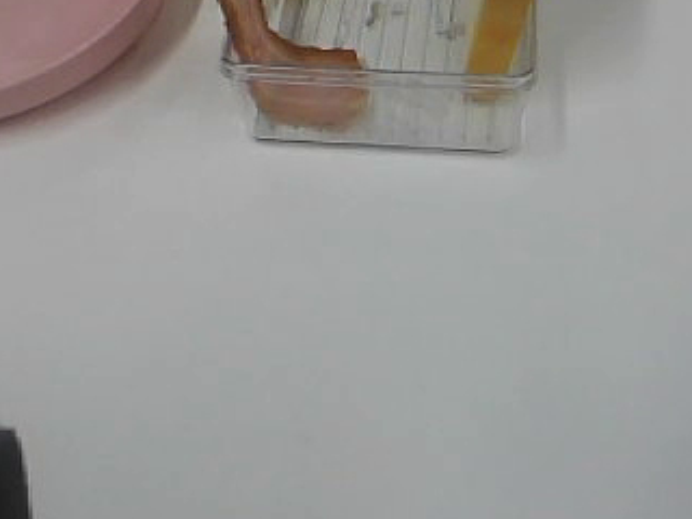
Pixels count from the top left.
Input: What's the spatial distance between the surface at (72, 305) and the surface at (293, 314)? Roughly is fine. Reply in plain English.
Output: 9 cm or so.
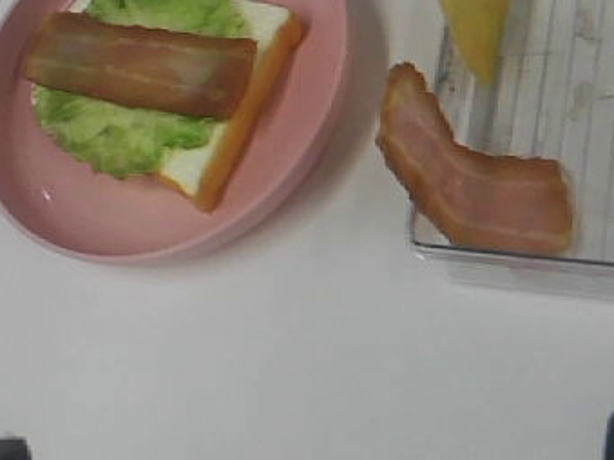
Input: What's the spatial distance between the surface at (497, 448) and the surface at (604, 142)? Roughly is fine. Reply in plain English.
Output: 14 cm or so.
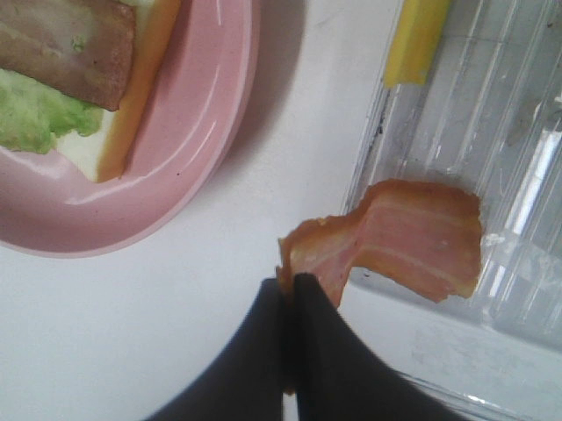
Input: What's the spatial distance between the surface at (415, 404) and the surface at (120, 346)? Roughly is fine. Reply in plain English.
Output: 22 cm or so.
